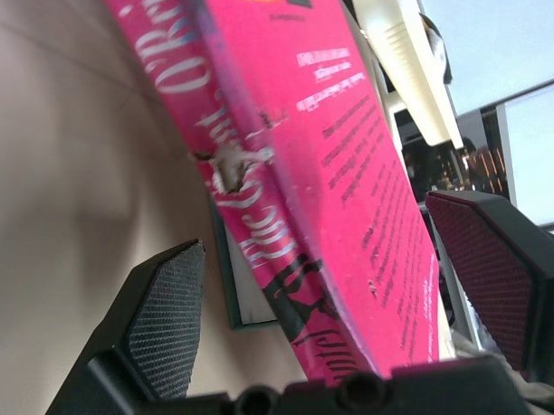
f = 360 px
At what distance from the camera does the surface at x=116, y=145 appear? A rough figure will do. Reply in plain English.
I'd say 12cm.
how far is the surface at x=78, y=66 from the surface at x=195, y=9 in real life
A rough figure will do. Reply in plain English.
Roughly 6cm in a straight line.
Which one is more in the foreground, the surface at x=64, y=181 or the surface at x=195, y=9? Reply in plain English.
The surface at x=195, y=9 is closer to the camera.
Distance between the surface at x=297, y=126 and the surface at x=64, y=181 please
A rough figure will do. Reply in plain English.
Roughly 7cm.
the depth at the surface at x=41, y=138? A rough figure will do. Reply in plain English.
10cm from the camera.
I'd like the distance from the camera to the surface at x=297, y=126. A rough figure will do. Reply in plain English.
I'd say 10cm.
